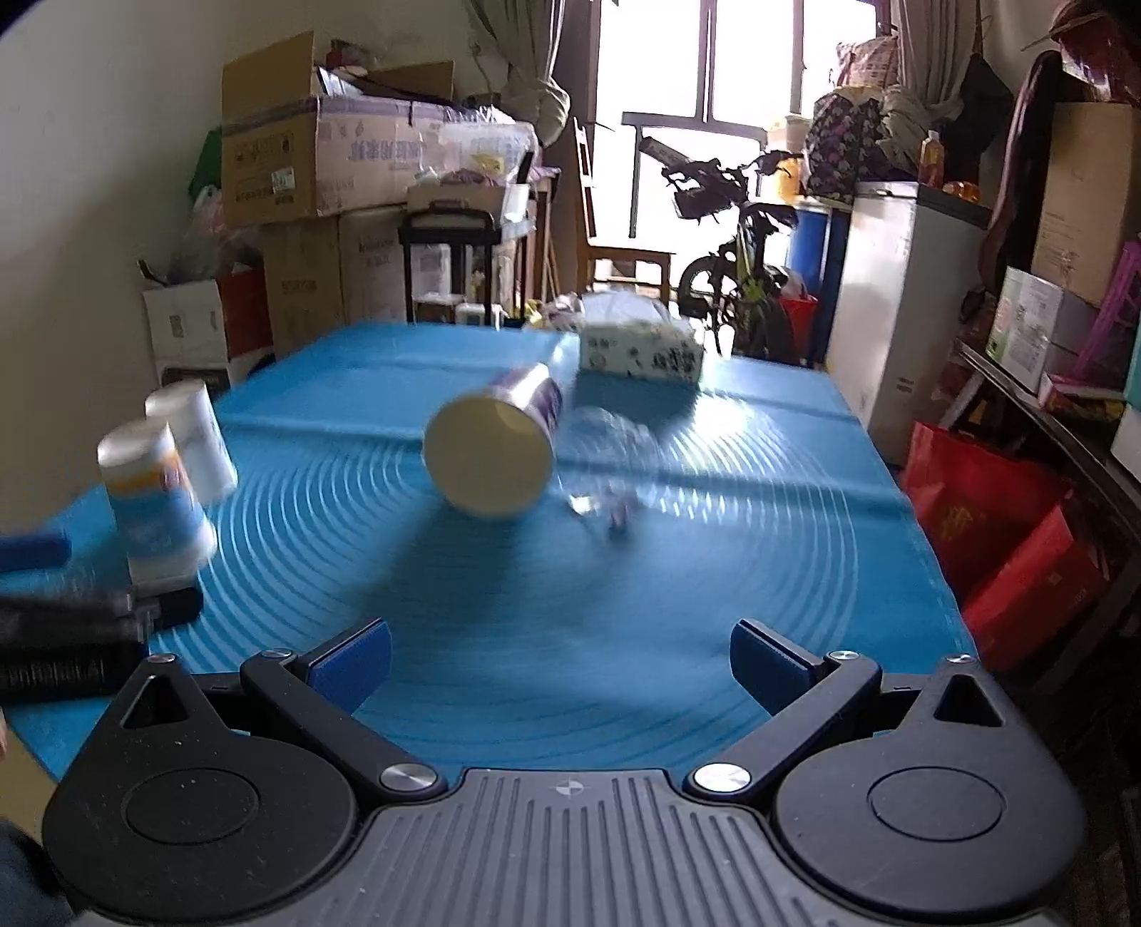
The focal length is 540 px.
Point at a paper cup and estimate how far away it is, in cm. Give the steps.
Position in the image: (489, 452)
Edge pixels: (475, 393), (531, 505)
Apparent size = sqrt((531 - 475)**2 + (505 - 393)**2) = 125 px
Physical size ~ 7.4 cm
Depth = focal length * physical size / apparent size = 540 * 7.4 / 125 = 32.0 cm
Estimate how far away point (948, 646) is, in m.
0.239
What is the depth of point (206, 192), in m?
0.880
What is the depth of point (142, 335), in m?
0.968
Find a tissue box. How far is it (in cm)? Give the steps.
Position in the image: (647, 349)
Edge pixels: (579, 344), (703, 355)
Apparent size = sqrt((703 - 579)**2 + (355 - 344)**2) = 124 px
Physical size ~ 12.7 cm
Depth = focal length * physical size / apparent size = 540 * 12.7 / 124 = 55.3 cm
